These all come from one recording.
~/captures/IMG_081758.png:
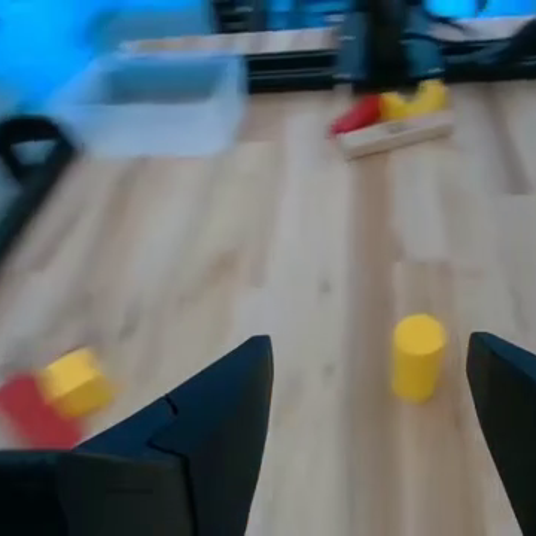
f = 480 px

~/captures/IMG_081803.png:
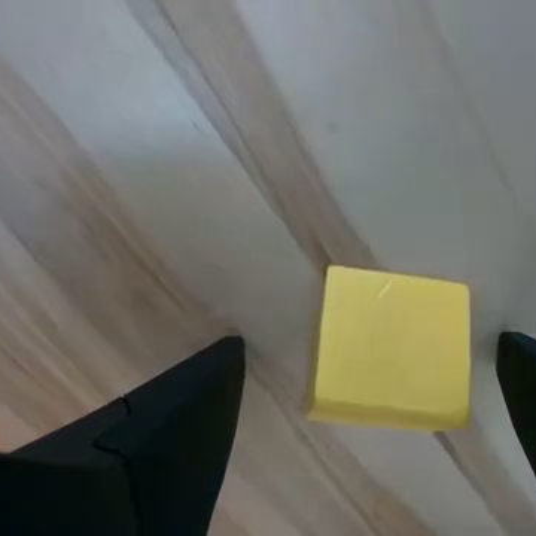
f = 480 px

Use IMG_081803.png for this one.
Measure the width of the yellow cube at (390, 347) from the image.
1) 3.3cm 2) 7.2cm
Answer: 1
